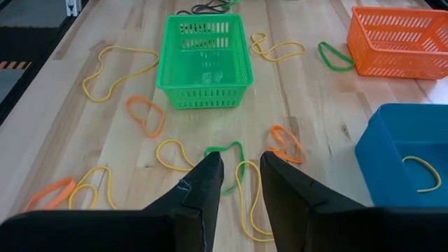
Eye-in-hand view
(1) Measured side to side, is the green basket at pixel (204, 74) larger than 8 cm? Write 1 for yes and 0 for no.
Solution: 1
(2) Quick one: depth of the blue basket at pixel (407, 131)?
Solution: Maybe 26.7 cm.
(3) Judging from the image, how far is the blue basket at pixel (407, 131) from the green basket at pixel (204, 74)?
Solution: Best guess: 27.2 cm.
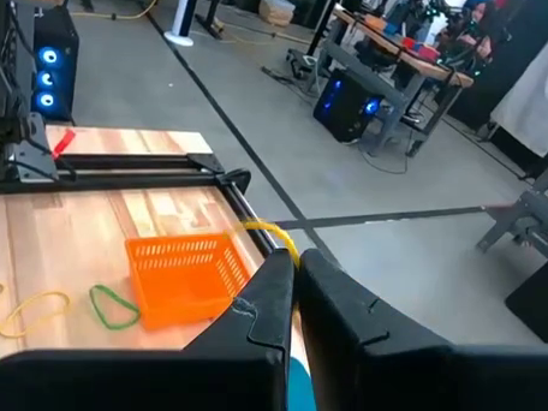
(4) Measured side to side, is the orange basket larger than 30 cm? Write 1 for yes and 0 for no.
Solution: 0
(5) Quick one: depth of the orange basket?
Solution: Maybe 56.1 cm.
